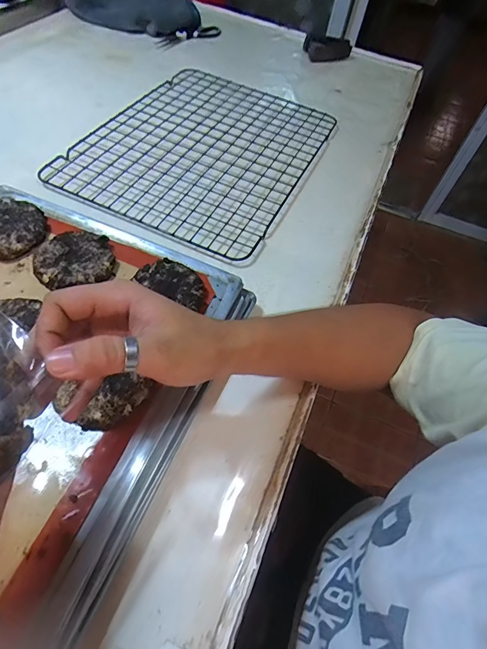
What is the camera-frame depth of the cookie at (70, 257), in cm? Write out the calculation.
Edges: (32, 266), (113, 251)
Physical size parallel to the image plane ≈ 8.8 cm
Size in pixels = √((113 - 32)² + (266 - 251)²) = 82 px
Focal length ≈ 370 px
Distance from the camera = focal length × physical size / size in pixels = 370 × 8.8 / 82 = 39.7 cm
